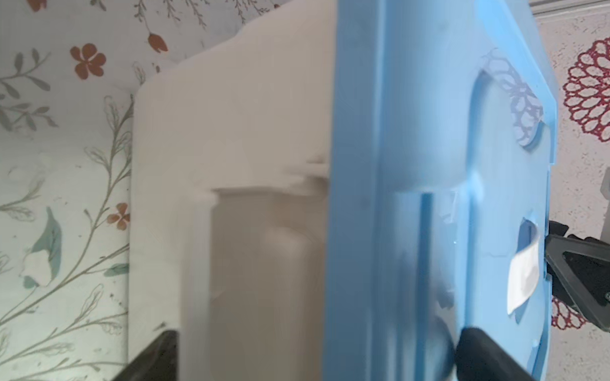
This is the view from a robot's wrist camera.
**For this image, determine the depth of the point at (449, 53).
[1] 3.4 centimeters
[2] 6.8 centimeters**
[2] 6.8 centimeters

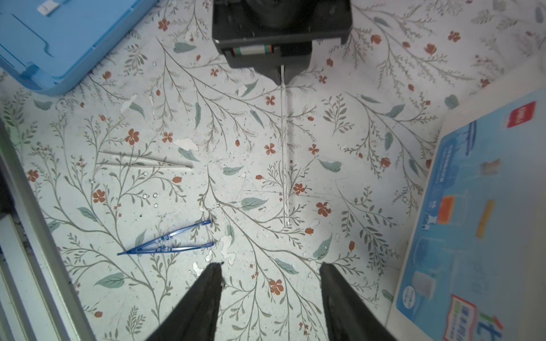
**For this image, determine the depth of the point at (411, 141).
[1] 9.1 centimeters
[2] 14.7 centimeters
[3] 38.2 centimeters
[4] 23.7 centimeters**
[4] 23.7 centimeters

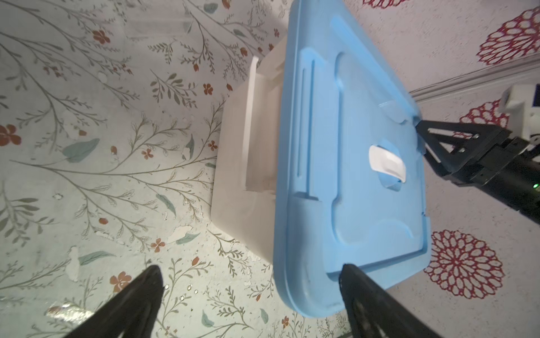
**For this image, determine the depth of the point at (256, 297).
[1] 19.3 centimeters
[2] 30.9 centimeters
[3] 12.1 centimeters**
[2] 30.9 centimeters

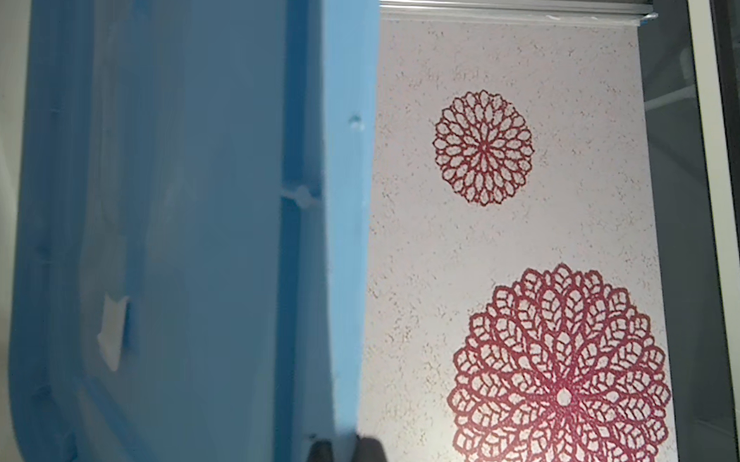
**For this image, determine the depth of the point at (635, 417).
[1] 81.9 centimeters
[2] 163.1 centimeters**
[1] 81.9 centimeters

